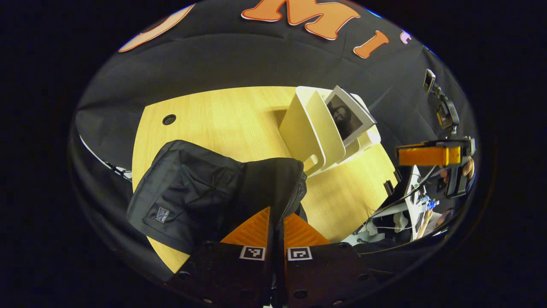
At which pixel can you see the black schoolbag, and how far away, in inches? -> (188, 196), 10.0 inches
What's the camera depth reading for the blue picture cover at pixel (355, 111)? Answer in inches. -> no blue picture cover in this image
